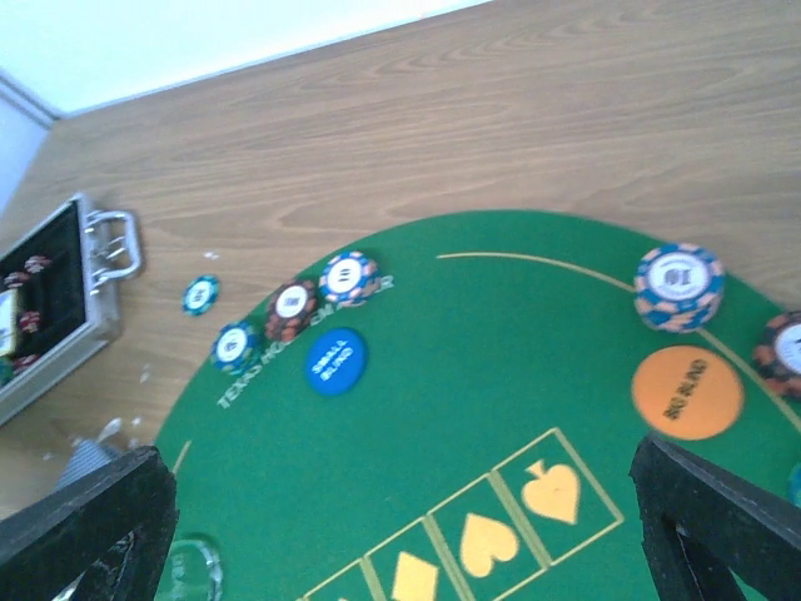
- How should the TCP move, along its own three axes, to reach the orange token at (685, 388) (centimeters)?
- The gripper should go 14.5cm right, 7.8cm down and 13.3cm forward.
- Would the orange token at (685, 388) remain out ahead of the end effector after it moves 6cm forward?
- Yes.
